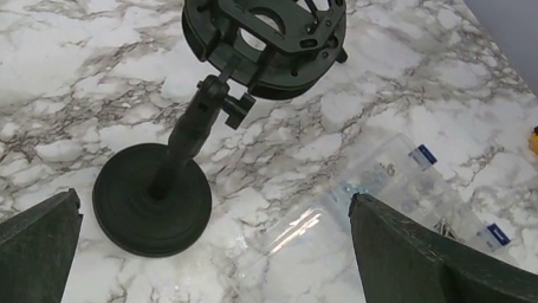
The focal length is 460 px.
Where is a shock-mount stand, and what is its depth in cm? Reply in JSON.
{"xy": [153, 195], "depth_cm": 41.6}
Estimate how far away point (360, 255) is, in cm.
14.2
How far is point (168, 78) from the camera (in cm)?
50.9
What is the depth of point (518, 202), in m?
0.610
